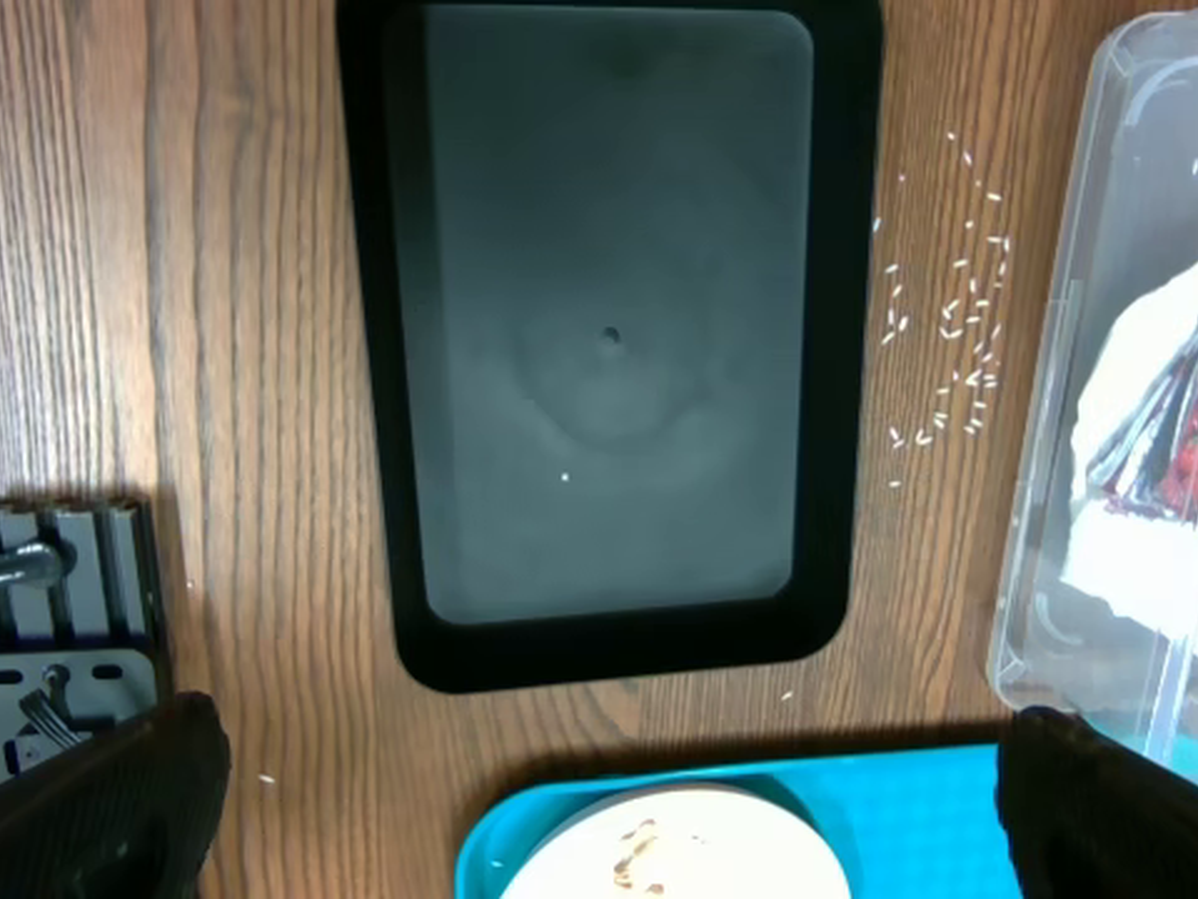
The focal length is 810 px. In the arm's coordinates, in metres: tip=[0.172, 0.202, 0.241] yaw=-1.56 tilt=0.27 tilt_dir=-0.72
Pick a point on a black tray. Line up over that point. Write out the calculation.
Black tray: pixel (610, 151)
Spot straight below the gripper: (506, 381)
Gap right in the image ≈ 0.042 m
Gap up in the image ≈ 0.090 m
Image right, in the arm's axes = (cos(yaw), sin(yaw)) = (cos(-1.56), sin(-1.56)) = (0.011, -1.000)
Image up, in the arm's axes = (-sin(yaw), cos(yaw)) = (1.000, 0.011)
Move = gap right * image right + gap up * image up = 0.042 * (0.011, -1.000) + 0.090 * (1.000, 0.011) = (0.090, -0.041) m
Target = tip + move = (0.172, 0.202) + (0.090, -0.041) = (0.262, 0.161) m
Distance to move = sqrt(0.090^2 + (-0.041)^2) = 0.099 m
Lined up before moving (within 0.02 m)? 0.099 >= 0.02, so no
